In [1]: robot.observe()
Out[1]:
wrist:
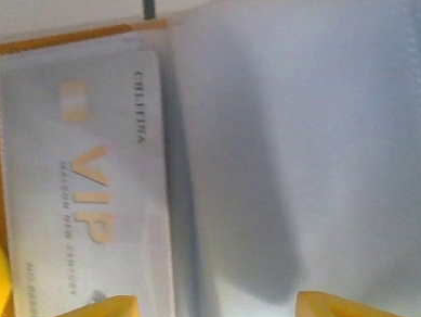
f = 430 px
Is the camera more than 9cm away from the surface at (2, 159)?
Yes.
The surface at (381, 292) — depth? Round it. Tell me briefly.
It's roughly 9cm from the lens.
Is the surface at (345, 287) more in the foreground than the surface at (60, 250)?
Yes.
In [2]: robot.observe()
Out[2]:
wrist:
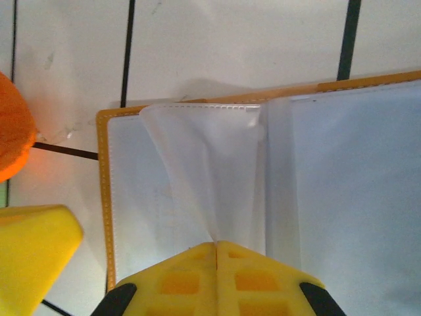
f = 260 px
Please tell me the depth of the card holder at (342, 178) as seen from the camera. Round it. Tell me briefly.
That's 9cm.
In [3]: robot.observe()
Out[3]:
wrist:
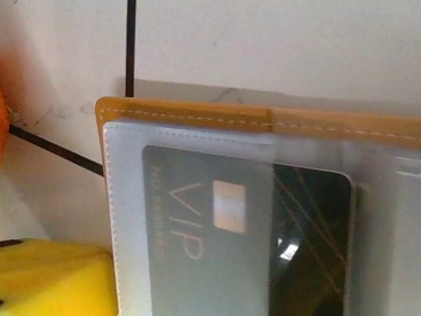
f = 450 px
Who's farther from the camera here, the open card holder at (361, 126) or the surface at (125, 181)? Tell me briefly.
Probably the surface at (125, 181).
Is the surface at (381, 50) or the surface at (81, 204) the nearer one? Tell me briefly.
The surface at (381, 50) sits closer.
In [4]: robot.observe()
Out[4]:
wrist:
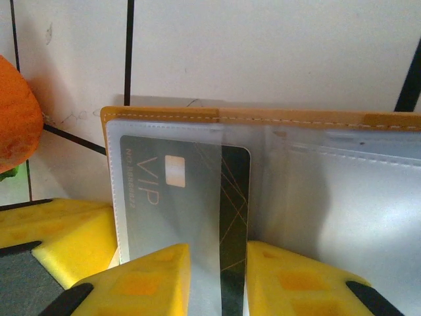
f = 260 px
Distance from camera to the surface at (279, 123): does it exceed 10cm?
No.
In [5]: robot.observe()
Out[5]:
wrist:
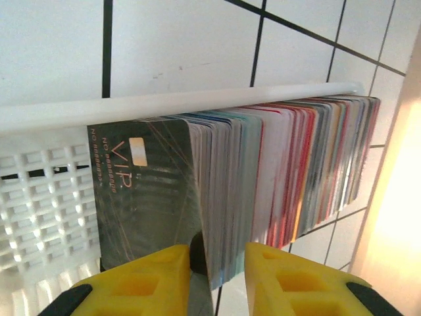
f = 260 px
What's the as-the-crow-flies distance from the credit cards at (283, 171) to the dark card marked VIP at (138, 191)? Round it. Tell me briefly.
Around 8cm, point to point.
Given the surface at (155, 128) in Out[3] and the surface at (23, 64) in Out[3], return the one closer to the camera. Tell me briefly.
Going with the surface at (155, 128) in Out[3].
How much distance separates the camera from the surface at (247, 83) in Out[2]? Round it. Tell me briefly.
It's roughly 10cm from the lens.
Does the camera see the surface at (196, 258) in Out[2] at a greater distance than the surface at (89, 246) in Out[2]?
No.
